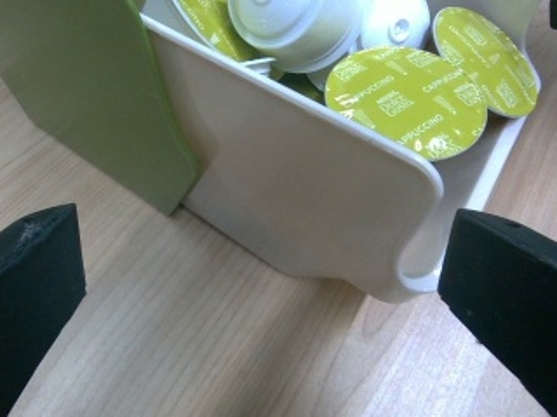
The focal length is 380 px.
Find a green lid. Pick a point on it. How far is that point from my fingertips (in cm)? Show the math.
Where the fingertips would meet: pixel (258, 233), depth ≈ 11.4 cm
Green lid: pixel (399, 91), depth ≈ 12.8 cm
Forward = object depth - fingertip depth = 12.8 - 11.4 = 1.4 cm
Right of the fingertips ≈ 4.9 cm
Down from the fingertips ≈ -4.8 cm
Distance = sqrt(forward^2 + right^2 + down^2) = sqrt(1.4^2 + 4.9^2 + (-4.8)^2) = 7.0 cm
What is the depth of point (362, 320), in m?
0.171
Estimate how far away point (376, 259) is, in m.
0.117
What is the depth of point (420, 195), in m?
0.083
